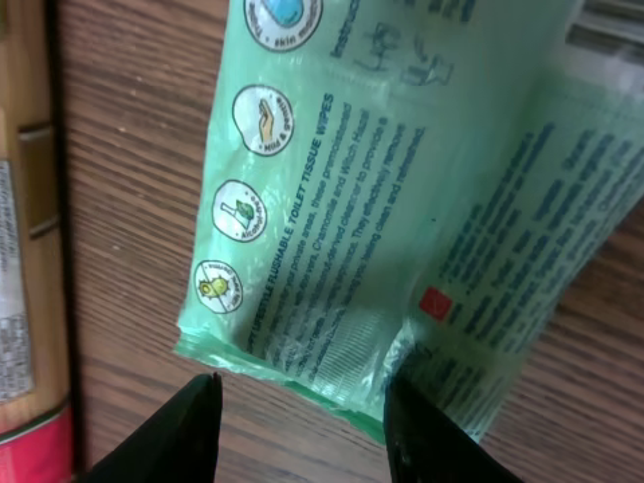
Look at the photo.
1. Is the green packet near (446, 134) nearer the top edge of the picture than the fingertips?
Yes.
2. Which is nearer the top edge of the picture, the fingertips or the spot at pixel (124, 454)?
The fingertips.
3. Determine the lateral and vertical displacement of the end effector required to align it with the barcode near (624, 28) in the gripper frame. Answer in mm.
Right 52mm, then up 73mm.
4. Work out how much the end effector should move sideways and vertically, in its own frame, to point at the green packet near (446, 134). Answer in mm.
Right 26mm, then up 56mm.
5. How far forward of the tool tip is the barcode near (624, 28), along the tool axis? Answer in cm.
0.6cm.
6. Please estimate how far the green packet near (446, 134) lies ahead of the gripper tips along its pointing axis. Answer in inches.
0.3in.
